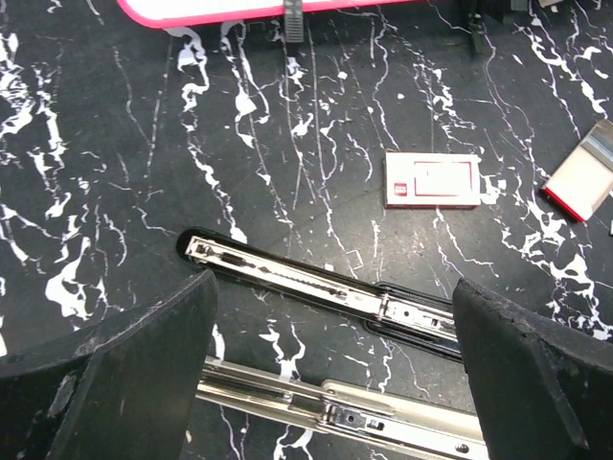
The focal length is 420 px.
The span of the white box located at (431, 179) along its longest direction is 69 millimetres.
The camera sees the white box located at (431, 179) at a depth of 302 millimetres.
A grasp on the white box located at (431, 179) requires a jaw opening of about 39 millimetres.
